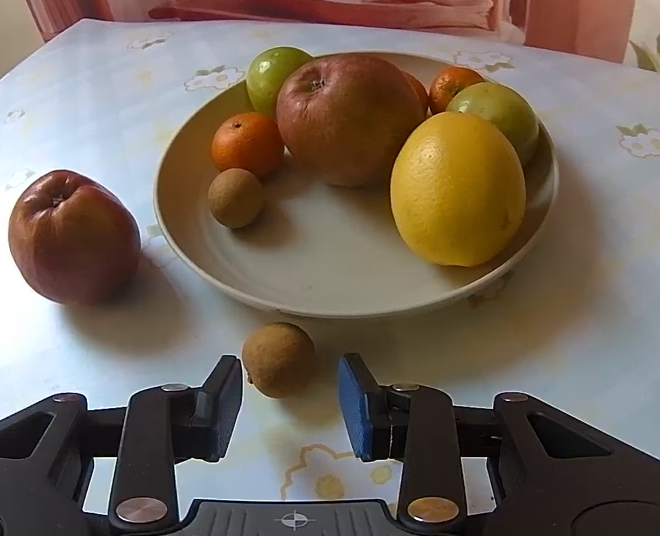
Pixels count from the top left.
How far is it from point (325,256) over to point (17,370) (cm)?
Roughly 15.7 centimetres.

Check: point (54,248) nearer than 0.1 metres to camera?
Nope.

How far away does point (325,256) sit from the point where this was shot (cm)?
Roughly 21.9 centimetres.

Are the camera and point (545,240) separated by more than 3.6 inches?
Yep.

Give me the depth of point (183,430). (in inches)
Roughly 3.8 inches.

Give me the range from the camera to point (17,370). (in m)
Roughly 0.199 metres.

